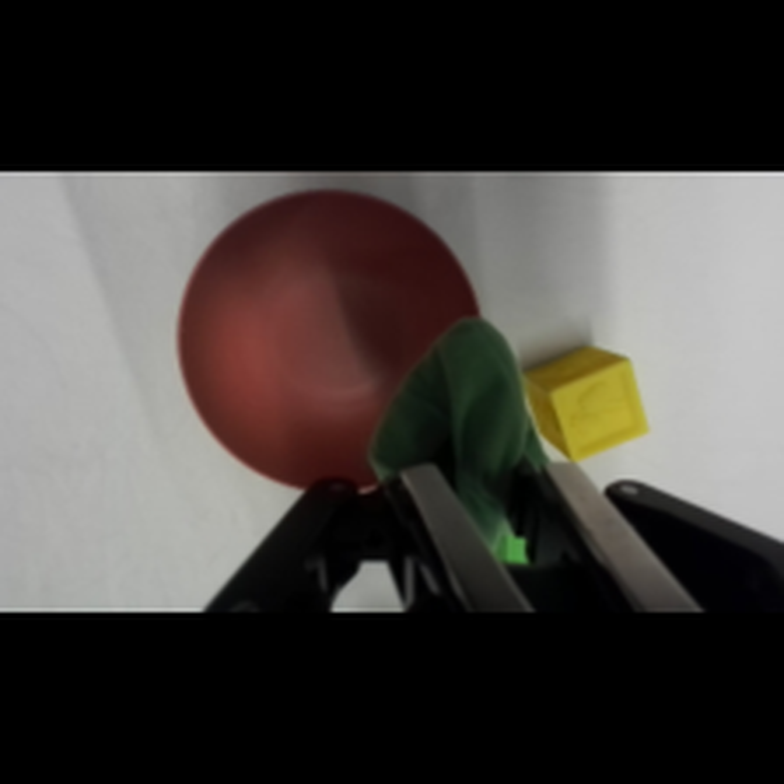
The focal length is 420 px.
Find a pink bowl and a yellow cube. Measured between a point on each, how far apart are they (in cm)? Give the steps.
Pink bowl: at (316, 341), depth ~ 29.6 cm
Yellow cube: at (589, 400), depth ~ 27.7 cm
Offset in the image plane ~ 18.7 cm
Depth offset = 29.6 - 27.7 = 1.9 cm
Distance = sqrt(offset in the image plane**2 + depth offset**2) = sqrt(18.7**2 + 1.9**2) = 18.8 cm
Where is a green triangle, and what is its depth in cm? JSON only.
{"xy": [460, 411], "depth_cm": 13.0}
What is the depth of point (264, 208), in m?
0.22
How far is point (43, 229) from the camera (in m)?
0.27
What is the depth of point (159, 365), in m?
0.30
